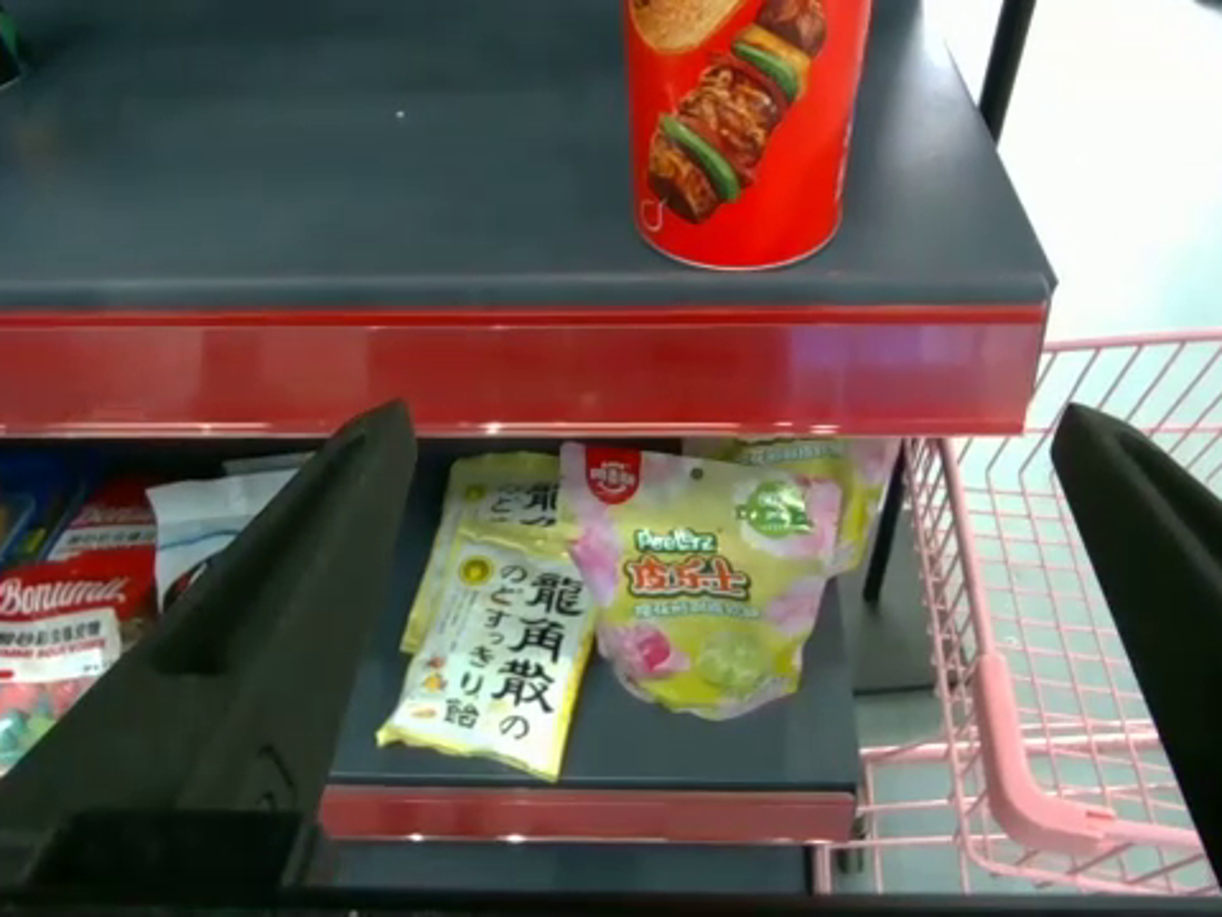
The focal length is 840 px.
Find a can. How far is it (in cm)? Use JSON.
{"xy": [747, 64], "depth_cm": 20.0}
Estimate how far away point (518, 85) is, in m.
0.343
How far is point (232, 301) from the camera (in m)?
0.249
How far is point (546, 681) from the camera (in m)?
0.588
